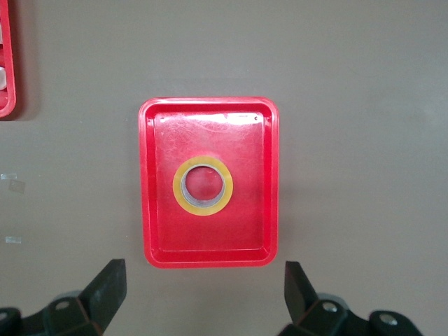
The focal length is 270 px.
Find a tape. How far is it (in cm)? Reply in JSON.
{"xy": [193, 206], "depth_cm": 50.1}
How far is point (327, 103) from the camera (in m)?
0.540
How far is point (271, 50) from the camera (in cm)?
52.6
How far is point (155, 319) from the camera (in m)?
0.574
